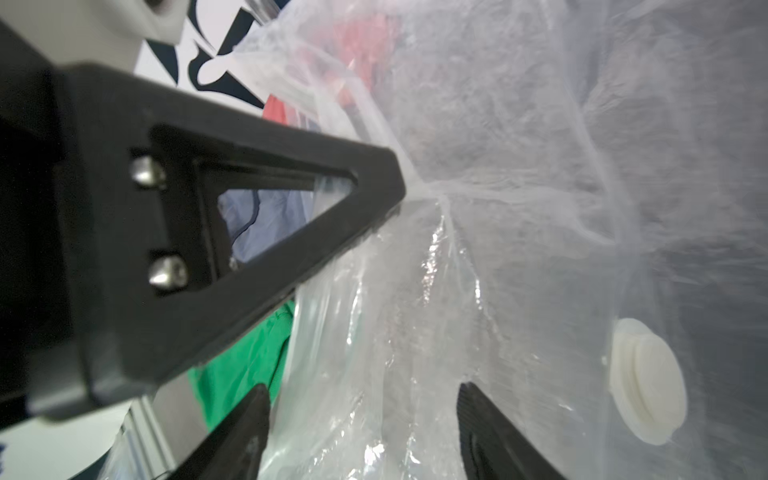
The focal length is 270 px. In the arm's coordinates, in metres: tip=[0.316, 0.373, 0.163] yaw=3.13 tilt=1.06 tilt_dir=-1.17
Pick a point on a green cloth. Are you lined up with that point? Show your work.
Green cloth: pixel (225, 384)
Going straight down, the gripper lands at: (373, 395)
Offset right in the picture ≈ -0.320 m
Offset up in the picture ≈ 0.001 m
Picture right, in the arm's axes = (cos(yaw), sin(yaw)) = (cos(3.13), sin(3.13)) = (-1.000, 0.012)
Picture up, in the arm's axes = (-sin(yaw), cos(yaw)) = (-0.012, -1.000)
Move = offset right × picture right + offset up × picture up = -0.320 × (-1.000, 0.012) + 0.001 × (-0.012, -1.000) = (0.320, -0.005) m
Target = tip + move = (0.316, 0.373) + (0.320, -0.005) = (0.636, 0.368) m
Length of the move = √(0.320² + (-0.005)²) = 0.320 m
Lined up (within 0.02 m)? 0.320 ≥ 0.02, so no
